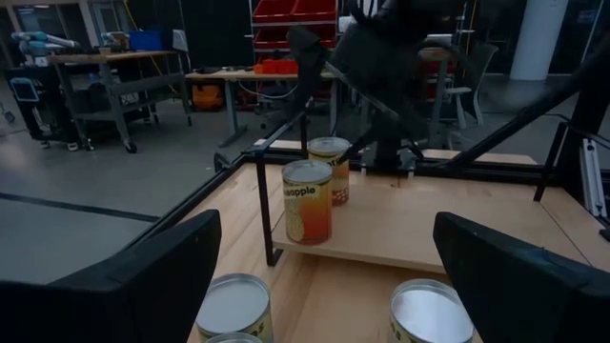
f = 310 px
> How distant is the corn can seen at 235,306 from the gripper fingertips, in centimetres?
20.4 cm.
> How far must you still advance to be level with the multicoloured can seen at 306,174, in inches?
11.1 in.
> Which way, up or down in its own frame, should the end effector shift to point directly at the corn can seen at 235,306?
Down.
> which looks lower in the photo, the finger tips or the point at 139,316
The point at 139,316.
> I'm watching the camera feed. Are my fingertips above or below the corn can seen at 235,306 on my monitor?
Above.
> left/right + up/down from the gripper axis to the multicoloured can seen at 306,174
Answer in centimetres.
1.2 cm left / 8.3 cm down.
